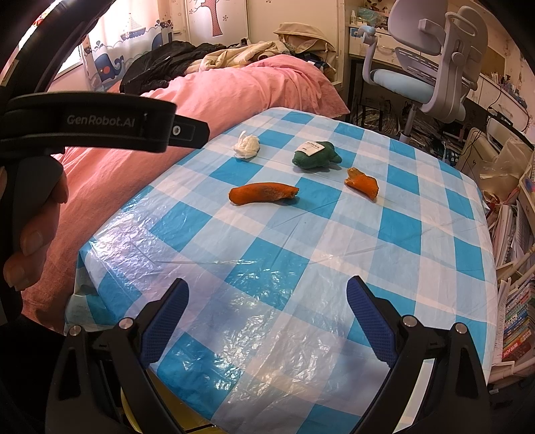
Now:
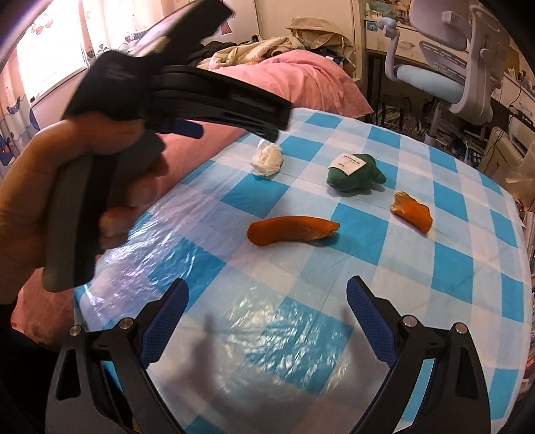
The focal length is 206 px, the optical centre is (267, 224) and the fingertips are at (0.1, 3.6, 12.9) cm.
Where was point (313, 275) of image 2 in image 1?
[278, 223]
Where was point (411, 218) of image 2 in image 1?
[360, 188]
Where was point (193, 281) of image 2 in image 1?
[186, 231]
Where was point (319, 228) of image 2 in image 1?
[282, 189]
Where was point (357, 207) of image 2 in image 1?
[316, 180]
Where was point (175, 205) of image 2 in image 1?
[172, 180]
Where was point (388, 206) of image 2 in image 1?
[342, 180]
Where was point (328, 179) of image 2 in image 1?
[293, 159]
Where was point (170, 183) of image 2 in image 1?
[167, 164]
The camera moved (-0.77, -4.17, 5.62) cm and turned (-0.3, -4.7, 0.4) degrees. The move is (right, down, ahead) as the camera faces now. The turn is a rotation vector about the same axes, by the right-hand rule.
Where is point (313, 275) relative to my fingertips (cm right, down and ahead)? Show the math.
Match in image 1: (278, 223)
Lens distortion: small
Without the rotation = (278, 223) rotated by (0.3, 4.7, -0.4) degrees = (295, 222)
Disparity in y = 222 − 275 = -53 px
Pixels from centre = 222 − 224 = -2 px
Depth = (focal length × move down − pixels from centre × move ahead) / disparity = (206 × (-4.17) − (-2) × 5.62) / (-53) = (-859.02 − (-11.24)) / (-53) = -847.78 / (-53) = 16.0 cm
Right of the camera ≈ 3.7 cm
Down from the camera ≈ 4.1 cm
From the fingertips = (right, down, depth) − fingertips = (3.7, 4.1, 16.0) − (0.1, 3.6, 12.9) = (3.6, 0.5, 3.1) cm
Is that point where the fingertips would close? no
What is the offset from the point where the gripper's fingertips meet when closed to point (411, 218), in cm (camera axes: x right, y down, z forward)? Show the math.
Match in image 1: (360, 188)
Lens distortion: too large to triangulate
Depth ≈ 16.7 cm
Right of the camera ≈ 14.1 cm
Down from the camera ≈ -0.6 cm
From the fingertips = (right, down, depth) − fingertips = (14.1, -0.6, 16.7) − (0.1, 3.6, 12.9) = (14.0, -4.2, 3.8) cm
Is that point where the fingertips would close? no
